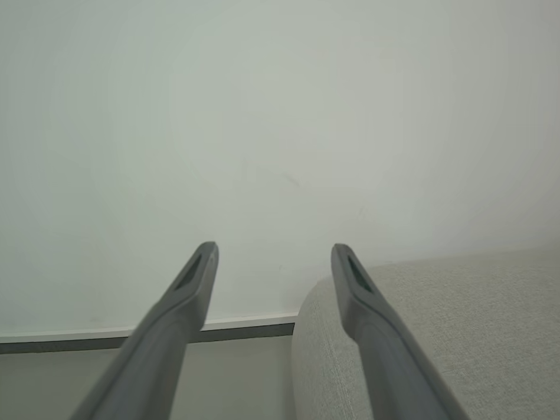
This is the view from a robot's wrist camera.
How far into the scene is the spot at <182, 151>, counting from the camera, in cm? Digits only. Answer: 61.8
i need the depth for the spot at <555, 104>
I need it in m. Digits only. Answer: 0.608
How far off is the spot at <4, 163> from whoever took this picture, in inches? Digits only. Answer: 23.9
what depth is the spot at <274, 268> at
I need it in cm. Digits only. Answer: 71.7
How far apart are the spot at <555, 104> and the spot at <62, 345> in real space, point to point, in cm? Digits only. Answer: 134.7
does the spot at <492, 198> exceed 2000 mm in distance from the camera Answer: No
